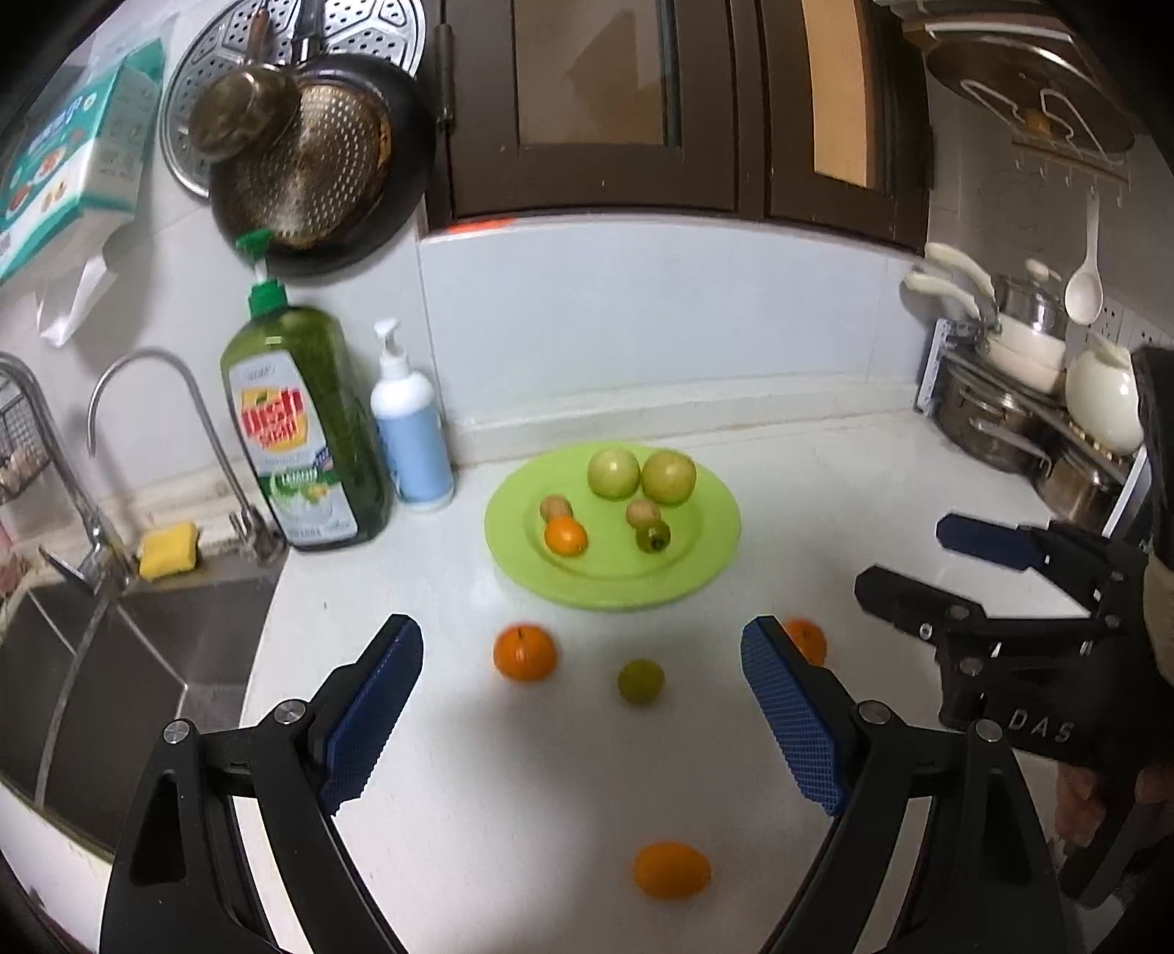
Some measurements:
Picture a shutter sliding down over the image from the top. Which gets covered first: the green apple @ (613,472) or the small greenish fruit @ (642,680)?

the green apple

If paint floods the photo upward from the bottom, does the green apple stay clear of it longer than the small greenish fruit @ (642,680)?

yes

